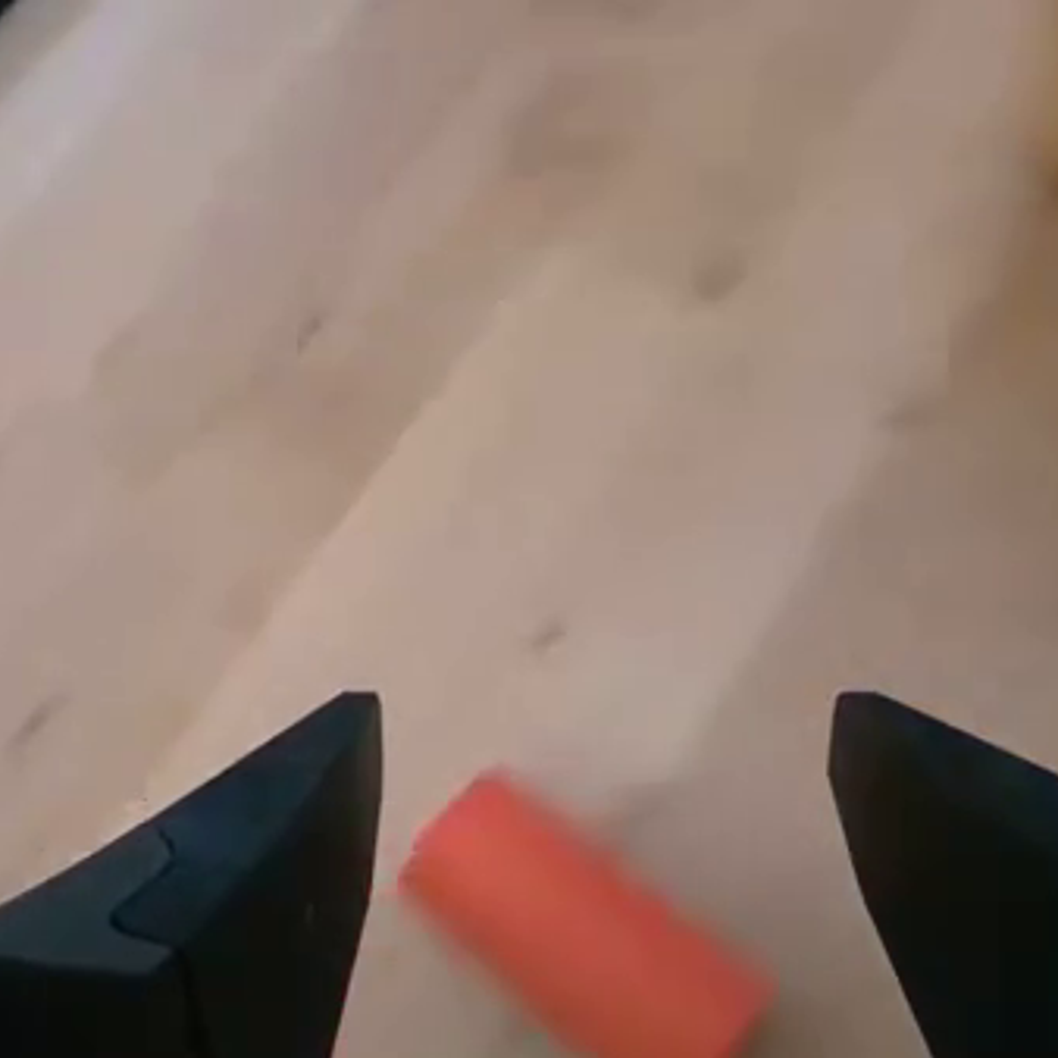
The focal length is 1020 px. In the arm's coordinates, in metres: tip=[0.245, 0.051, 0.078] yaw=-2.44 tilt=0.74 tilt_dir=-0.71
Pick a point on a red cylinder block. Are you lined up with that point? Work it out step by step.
Red cylinder block: pixel (583, 943)
Going straight down, the gripper lands at: (628, 848)
Offset right in the image ~ -0.007 m
Offset up in the image ~ -0.018 m
Image right, in the arm's axes = (cos(yaw), sin(yaw)) = (cos(-2.44), sin(-2.44)) = (-0.764, -0.645)
Image up, in the arm's axes = (-sin(yaw), cos(yaw)) = (0.645, -0.764)
Move = offset right * image right + offset up * image up = -0.007 * (-0.764, -0.645) + (-0.018) * (0.645, -0.764) = (-0.006, 0.018) m
Goal = tip + move = (0.245, 0.051) + (-0.006, 0.018) = (0.239, 0.069) m
Length of the move = sqrt((-0.006)**2 + 0.018**2) = 0.019 m
Lined up (within 0.02 m)? 0.019 < 0.02, so yes
